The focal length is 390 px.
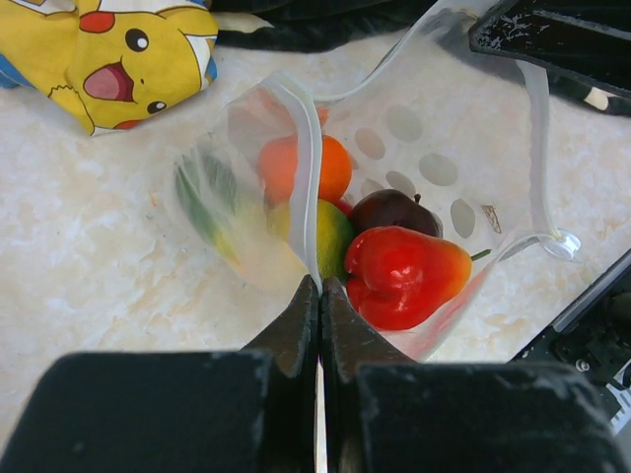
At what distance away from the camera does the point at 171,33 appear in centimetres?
34.2

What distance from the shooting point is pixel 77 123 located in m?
0.39

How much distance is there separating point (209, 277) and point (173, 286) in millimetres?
35

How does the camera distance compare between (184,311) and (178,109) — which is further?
(178,109)

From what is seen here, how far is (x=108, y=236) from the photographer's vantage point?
36.8 cm

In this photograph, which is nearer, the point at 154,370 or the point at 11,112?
the point at 154,370

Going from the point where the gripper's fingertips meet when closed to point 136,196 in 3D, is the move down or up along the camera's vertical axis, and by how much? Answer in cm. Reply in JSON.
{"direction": "up", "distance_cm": 5.9}

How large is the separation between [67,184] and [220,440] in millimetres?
421

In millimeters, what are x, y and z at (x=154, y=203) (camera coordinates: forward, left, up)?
(383, 166, 34)

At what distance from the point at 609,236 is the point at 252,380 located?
57.5 cm

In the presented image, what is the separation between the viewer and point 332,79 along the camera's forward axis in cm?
45.2

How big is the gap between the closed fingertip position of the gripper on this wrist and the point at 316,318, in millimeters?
43

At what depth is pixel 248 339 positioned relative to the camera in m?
0.37

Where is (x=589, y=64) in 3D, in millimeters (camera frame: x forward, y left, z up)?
(155, -109, 70)

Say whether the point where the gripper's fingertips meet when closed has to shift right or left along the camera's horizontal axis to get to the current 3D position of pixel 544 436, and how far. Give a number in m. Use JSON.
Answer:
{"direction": "right", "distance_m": 0.017}

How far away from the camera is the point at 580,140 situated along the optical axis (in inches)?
19.74

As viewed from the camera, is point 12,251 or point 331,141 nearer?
point 331,141

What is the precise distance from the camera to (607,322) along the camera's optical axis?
0.43 m

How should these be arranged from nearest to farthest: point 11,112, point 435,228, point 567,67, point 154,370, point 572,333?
point 154,370
point 567,67
point 435,228
point 11,112
point 572,333

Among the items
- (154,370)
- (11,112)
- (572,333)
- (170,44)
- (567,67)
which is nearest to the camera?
(154,370)

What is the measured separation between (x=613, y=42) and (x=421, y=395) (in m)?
0.18

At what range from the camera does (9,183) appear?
0.36 metres

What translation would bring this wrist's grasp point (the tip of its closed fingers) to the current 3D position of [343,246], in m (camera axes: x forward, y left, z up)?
(0.101, -0.014, 0.013)

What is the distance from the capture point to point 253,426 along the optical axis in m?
0.03

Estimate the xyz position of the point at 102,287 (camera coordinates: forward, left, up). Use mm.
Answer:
(357, 204, -47)

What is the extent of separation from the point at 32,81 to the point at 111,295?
0.20 metres

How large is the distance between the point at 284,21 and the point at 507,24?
0.34 metres
